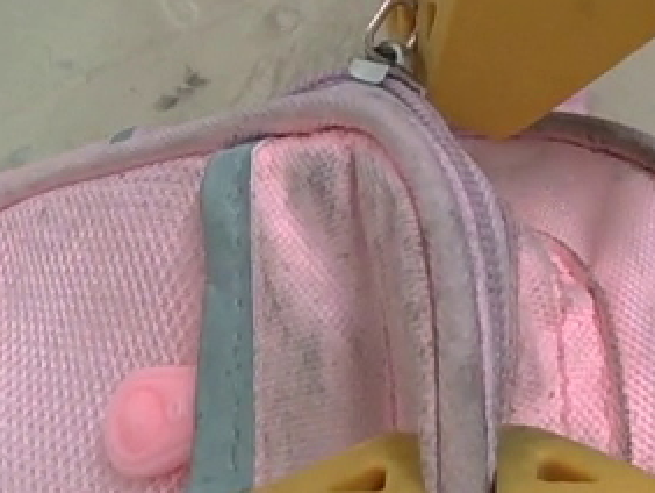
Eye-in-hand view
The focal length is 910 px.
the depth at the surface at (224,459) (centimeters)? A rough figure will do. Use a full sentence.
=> From the lens, the surface at (224,459) is about 12 cm away.
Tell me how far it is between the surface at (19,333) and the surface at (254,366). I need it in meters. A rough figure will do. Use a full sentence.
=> The segment joining the surface at (19,333) and the surface at (254,366) has a length of 0.04 m.
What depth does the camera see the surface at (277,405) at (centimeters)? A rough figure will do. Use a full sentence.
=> The z-distance from the camera to the surface at (277,405) is 11 cm.
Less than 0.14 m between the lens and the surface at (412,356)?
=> yes
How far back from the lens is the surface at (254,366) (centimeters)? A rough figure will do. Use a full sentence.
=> The estimated depth of the surface at (254,366) from the camera is 12 cm.
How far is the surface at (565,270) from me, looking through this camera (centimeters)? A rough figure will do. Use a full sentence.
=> Measured from the camera, the surface at (565,270) is 12 cm away.
